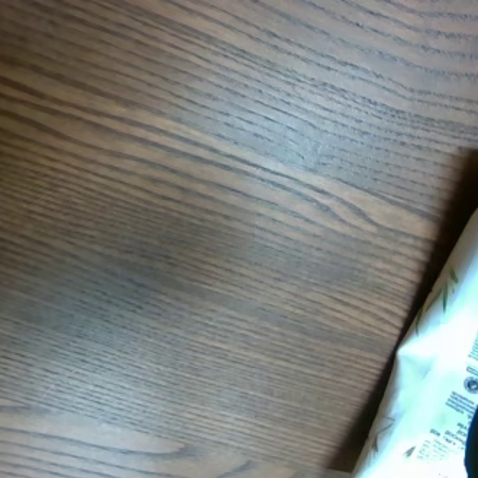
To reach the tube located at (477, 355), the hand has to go right.
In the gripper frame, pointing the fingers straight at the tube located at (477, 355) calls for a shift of 13.7 centimetres to the right and 7.7 centimetres down.
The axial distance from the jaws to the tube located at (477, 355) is 12.5 centimetres.
